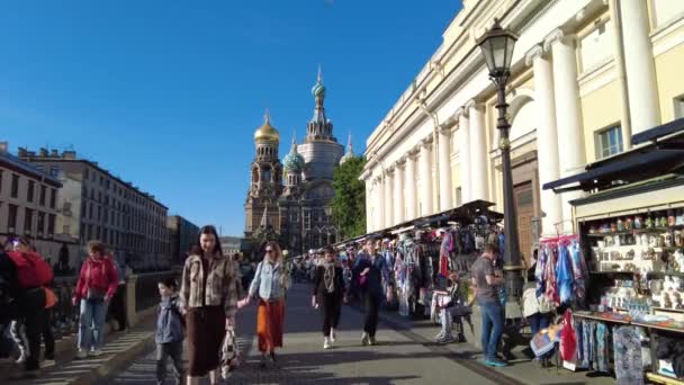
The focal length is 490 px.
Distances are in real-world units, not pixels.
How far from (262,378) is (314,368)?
89cm

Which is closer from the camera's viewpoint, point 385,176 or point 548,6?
point 548,6

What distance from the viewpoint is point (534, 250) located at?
12.3 m

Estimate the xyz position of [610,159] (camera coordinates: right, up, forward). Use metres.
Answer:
(3.91, 0.48, 7.11)

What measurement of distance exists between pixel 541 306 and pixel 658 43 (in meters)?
7.08

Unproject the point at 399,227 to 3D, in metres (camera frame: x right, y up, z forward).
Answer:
(2.11, -1.29, 17.77)

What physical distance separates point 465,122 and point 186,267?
16.9 m

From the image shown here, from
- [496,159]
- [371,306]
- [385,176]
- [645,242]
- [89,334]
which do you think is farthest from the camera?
[385,176]

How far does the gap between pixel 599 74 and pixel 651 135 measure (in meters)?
7.77

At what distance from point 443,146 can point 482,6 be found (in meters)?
6.55

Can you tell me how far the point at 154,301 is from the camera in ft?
49.9

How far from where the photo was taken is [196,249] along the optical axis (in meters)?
5.33

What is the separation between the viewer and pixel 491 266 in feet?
25.1

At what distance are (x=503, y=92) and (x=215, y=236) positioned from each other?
5.31 metres

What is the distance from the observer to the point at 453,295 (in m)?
10.2

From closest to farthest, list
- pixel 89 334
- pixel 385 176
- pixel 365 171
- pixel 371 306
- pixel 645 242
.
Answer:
pixel 645 242 → pixel 89 334 → pixel 371 306 → pixel 385 176 → pixel 365 171

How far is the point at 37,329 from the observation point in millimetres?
6801

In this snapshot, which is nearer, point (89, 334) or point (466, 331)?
point (89, 334)

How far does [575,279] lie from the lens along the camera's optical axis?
7203 mm

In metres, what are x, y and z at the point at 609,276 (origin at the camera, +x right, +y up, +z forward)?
(4.08, -1.28, 7.46)

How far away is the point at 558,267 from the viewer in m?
7.43

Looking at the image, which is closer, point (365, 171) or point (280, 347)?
point (280, 347)

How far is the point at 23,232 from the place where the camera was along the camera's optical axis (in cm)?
4059
